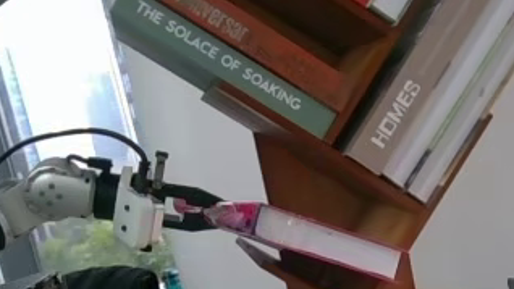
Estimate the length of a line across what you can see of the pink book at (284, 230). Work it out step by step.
Real size: about 18.4 cm
Endpoints: (212, 206), (396, 268)
Size in the image = sqrt((396 - 212)^2 + (268 - 206)^2) = 194 px
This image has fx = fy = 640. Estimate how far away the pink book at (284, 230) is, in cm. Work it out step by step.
Depth = focal length * real size / size in the image = 640 * 18.4 / 194 = 60.7 cm
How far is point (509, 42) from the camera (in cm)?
54.9
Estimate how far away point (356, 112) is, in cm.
58.9
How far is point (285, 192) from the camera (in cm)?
72.8
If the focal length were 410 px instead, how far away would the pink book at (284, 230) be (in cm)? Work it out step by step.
Depth = focal length * real size / size in the image = 410 * 18.4 / 194 = 38.9 cm
